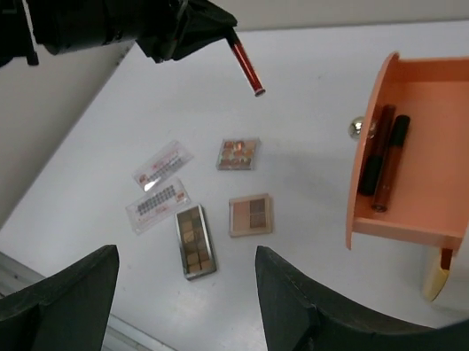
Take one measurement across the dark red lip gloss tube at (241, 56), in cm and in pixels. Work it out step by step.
True span ~ 8.3 cm
Edges: (229, 33), (261, 95)
Apparent span = sqrt((261 - 229)**2 + (95 - 33)**2) = 70 px
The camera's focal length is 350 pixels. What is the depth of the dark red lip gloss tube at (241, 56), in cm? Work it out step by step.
Distance from the camera = focal length * true span / apparent span = 350 * 8.3 / 70 = 41.5 cm
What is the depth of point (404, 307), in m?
0.421
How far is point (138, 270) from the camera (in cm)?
59.6
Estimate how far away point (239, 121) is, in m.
0.680
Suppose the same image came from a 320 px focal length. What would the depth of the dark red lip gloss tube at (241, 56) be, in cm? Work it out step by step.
Distance from the camera = focal length * true span / apparent span = 320 * 8.3 / 70 = 37.9 cm
